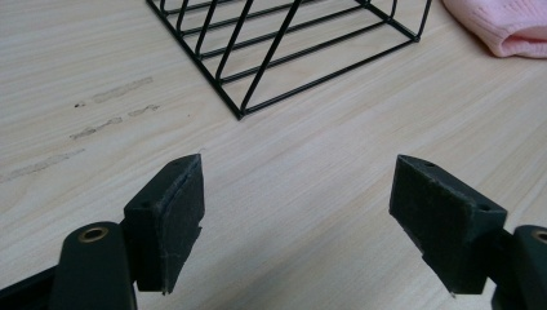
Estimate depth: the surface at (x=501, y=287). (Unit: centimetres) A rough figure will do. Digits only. 6
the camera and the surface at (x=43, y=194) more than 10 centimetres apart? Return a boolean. True
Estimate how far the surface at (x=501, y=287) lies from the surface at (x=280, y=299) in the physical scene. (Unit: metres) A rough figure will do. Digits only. 0.09
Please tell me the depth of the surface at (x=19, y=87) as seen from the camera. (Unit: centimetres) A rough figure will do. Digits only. 18
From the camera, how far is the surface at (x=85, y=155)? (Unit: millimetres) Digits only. 160
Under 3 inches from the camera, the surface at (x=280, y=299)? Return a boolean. False
